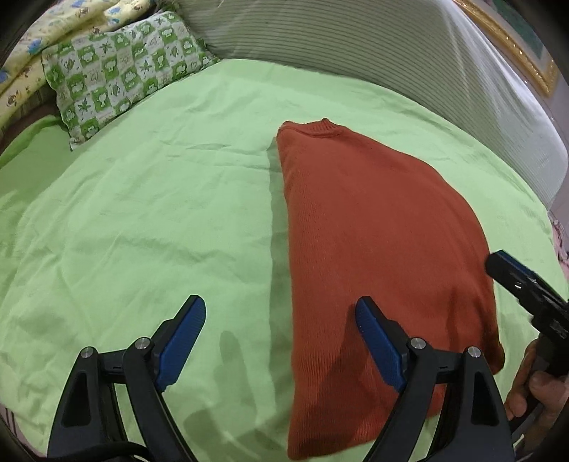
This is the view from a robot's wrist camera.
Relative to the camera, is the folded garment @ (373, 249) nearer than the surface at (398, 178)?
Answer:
yes
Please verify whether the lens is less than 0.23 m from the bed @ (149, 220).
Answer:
yes
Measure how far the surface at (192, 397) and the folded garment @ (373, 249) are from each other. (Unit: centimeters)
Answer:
Roughly 16.1 cm.
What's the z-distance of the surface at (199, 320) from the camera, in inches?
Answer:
It's roughly 4.0 in from the lens.
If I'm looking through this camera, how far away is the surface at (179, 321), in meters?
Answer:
Its depth is about 0.084 m.
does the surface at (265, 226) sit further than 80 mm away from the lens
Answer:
yes
